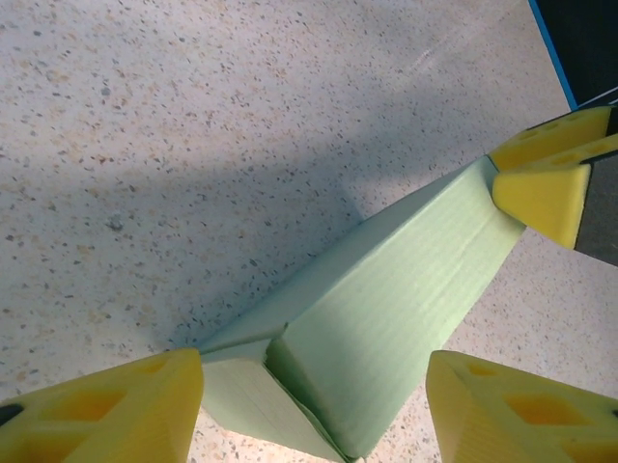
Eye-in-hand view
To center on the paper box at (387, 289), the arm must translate right.
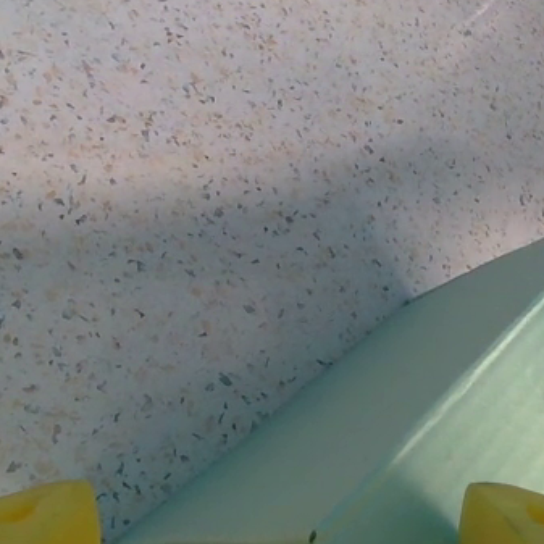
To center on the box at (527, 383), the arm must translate right.
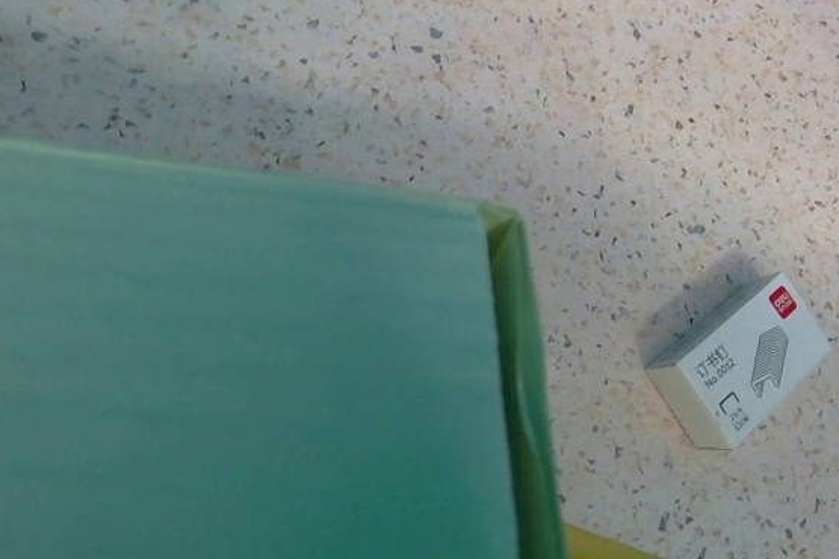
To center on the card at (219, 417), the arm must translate left.
